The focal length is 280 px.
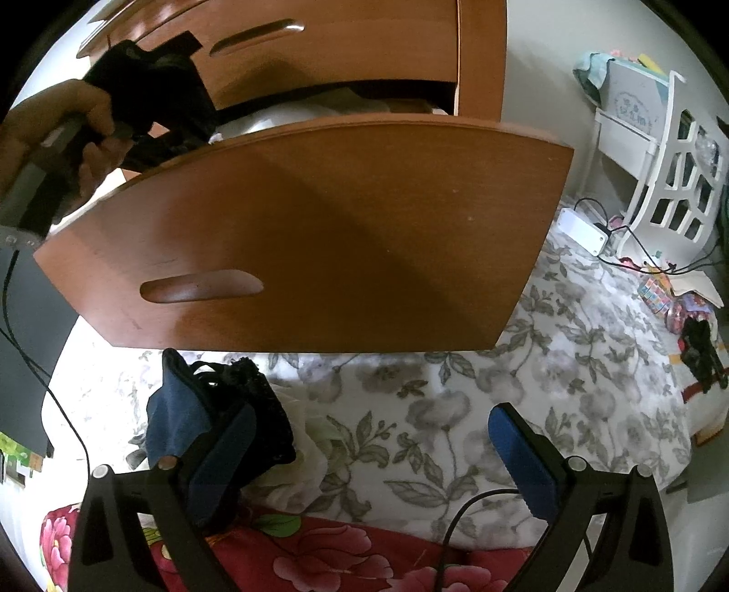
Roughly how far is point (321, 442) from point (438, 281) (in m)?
0.204

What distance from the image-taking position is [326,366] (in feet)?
1.042

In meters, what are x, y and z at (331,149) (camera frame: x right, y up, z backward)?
(-0.013, 0.059, -0.084)

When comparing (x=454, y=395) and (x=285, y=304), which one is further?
(x=454, y=395)

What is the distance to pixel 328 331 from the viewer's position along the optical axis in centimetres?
17.0

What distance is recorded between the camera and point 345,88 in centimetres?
27.3

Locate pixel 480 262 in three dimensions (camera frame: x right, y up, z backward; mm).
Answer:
(52, 27, -122)

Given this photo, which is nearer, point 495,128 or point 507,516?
point 495,128

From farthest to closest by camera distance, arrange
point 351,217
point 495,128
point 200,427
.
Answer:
point 200,427
point 351,217
point 495,128

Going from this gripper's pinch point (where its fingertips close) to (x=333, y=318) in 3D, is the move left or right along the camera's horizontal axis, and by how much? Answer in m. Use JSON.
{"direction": "left", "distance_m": 0.021}

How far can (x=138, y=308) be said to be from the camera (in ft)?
0.511

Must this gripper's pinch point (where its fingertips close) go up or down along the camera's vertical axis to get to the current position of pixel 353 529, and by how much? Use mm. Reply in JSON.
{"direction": "down", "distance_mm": 120}

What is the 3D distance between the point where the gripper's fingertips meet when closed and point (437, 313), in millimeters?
59

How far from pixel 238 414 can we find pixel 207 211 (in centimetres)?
8.6

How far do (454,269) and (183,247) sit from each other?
13.5 centimetres

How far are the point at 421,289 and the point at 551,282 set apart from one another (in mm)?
356

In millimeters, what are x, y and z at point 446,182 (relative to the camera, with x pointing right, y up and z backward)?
(29, 51, -92)

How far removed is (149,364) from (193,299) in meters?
0.303

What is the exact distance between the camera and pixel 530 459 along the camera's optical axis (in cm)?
7.1

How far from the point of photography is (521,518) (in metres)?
0.188

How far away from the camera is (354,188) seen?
9.6cm

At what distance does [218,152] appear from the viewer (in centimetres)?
8.0

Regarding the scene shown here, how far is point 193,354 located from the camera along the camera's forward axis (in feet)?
1.103

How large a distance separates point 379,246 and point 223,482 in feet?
0.364

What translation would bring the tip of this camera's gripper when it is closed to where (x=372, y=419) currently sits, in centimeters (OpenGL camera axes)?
(0.2, -6.6, -14.9)

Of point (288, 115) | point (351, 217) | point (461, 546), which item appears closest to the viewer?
point (351, 217)

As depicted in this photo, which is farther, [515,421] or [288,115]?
[288,115]
